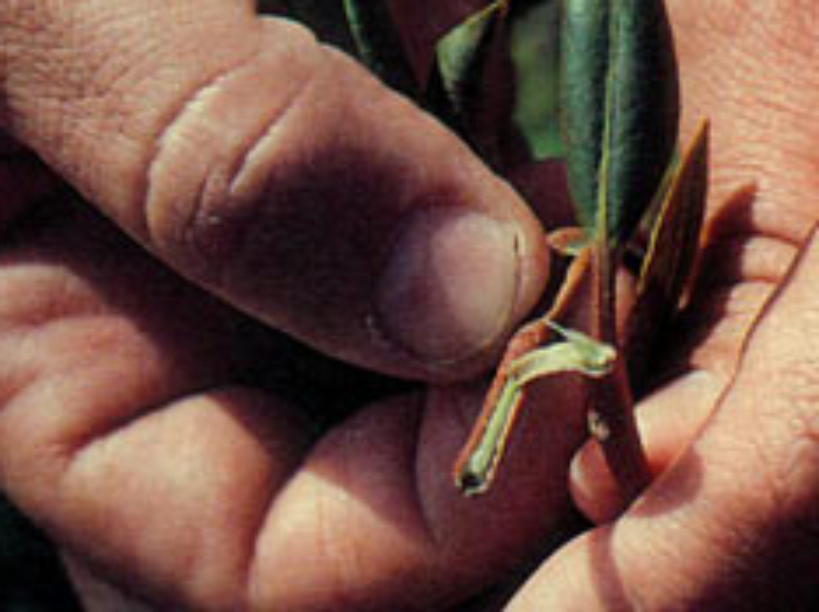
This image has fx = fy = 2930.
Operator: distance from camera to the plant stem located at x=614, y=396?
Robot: Roughly 28 cm.
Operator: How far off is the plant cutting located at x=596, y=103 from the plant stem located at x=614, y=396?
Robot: Roughly 3 cm.
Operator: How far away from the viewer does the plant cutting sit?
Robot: Roughly 29 cm.
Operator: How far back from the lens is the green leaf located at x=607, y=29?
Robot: Roughly 28 cm.
